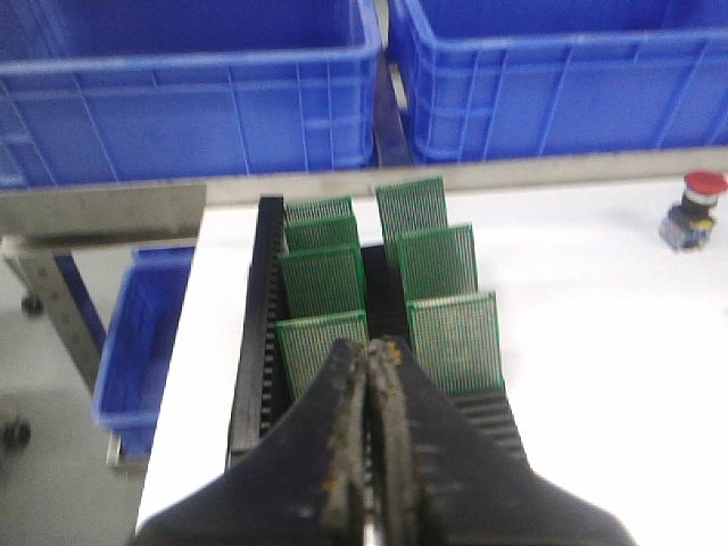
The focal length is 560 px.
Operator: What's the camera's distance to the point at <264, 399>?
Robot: 32.4 cm.
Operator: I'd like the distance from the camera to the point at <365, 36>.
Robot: 55.4 cm.
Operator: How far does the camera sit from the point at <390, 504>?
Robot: 8.7 cm.
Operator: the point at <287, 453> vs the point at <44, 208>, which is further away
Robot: The point at <44, 208>.
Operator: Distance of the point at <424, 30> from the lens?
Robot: 55.7 cm.
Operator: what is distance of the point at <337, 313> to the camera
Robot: 44.6 cm.
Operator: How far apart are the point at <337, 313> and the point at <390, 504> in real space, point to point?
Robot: 36.0 cm.
